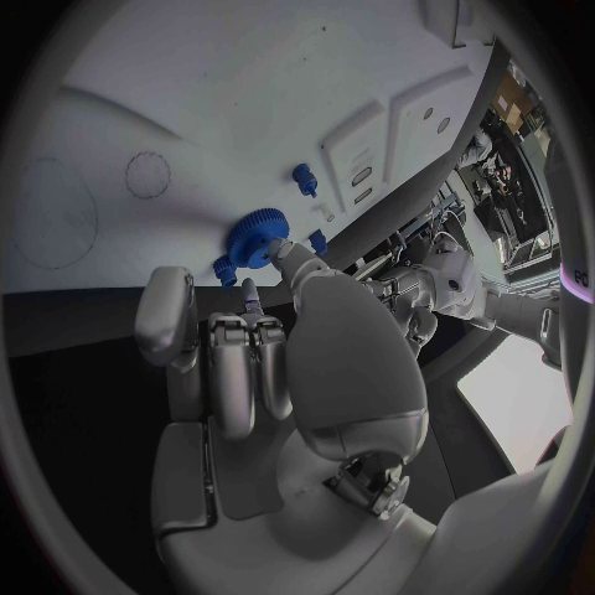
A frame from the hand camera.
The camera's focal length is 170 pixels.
What's the 3D distance the spot at pixel [399, 134] to the spot at pixel [186, 156]? (in centimeters) Answer: 16.4 cm or so.
Where along the depth axis is the spot at pixel [367, 272], counting from the camera? (in centimeters) Answer: The camera is 154.9 cm from the spot at pixel [367, 272].
nearer the camera? the spot at pixel [283, 119] or the spot at pixel [399, 134] Answer: Going with the spot at pixel [283, 119].
